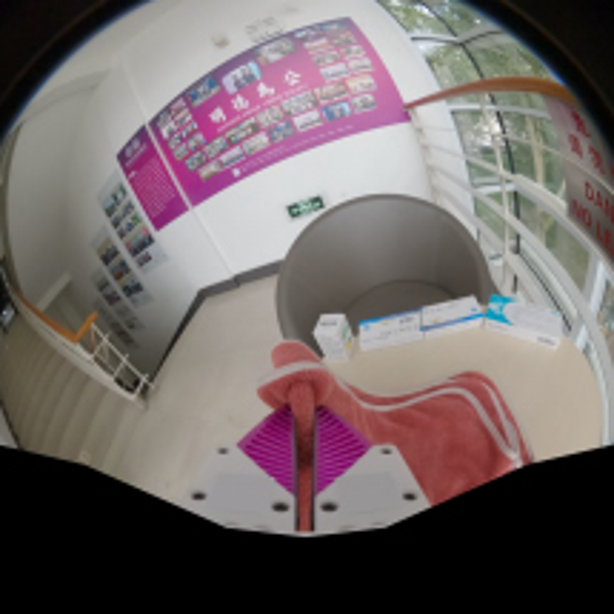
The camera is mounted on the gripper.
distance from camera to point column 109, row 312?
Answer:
3.79 m.
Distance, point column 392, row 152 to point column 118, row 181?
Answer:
3.06 m.
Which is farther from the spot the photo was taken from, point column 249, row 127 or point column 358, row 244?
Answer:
Point column 249, row 127.
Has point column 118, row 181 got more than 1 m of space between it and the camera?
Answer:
Yes.
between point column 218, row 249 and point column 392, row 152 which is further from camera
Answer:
Point column 218, row 249.
